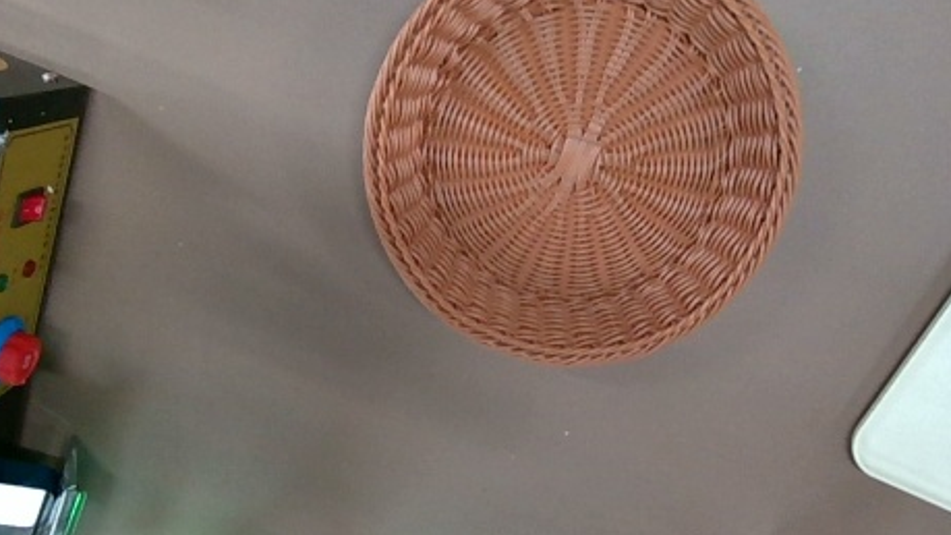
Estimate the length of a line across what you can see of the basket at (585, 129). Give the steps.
Real size: about 29.0 cm
Opposite edges: (365, 146), (800, 146)
Apparent size = 800 - 365 = 435 px
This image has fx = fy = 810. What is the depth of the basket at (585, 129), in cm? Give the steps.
Distance from the camera = focal length * real size / apparent size = 810 * 29.0 / 435 = 54.0 cm
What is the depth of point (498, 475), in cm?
69.6
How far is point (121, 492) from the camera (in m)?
0.729
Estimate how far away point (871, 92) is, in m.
0.568
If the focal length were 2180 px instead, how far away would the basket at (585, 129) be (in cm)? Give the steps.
Distance from the camera = focal length * real size / apparent size = 2180 * 29.0 / 435 = 145.3 cm
